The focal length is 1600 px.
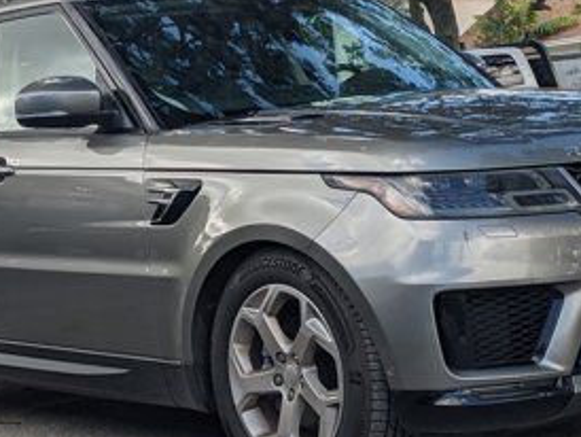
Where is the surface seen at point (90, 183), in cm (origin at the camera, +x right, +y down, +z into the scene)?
(-75, -13, 598)

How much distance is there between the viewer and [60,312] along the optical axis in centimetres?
616

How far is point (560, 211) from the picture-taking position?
4886 mm

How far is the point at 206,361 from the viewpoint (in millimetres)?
5574

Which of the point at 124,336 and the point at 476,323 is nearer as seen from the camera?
the point at 476,323

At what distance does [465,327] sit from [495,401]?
0.79ft

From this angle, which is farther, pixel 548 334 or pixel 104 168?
pixel 104 168

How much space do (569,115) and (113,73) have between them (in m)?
1.77

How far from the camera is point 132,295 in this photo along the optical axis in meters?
5.79

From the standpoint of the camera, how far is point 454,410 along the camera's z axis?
15.9ft

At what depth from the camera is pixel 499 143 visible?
16.3ft

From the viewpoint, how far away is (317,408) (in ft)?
17.0

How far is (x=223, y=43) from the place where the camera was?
629 centimetres

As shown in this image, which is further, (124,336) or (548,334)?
(124,336)

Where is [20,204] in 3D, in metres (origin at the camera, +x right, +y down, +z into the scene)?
(-1.07, -0.05, 6.31)

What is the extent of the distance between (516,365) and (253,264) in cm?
97

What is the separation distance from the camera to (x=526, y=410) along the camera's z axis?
15.9ft

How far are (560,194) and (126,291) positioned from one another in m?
1.72

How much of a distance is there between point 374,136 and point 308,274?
488 mm

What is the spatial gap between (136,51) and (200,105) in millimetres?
404

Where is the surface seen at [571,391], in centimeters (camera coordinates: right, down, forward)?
(85, 52, 485)
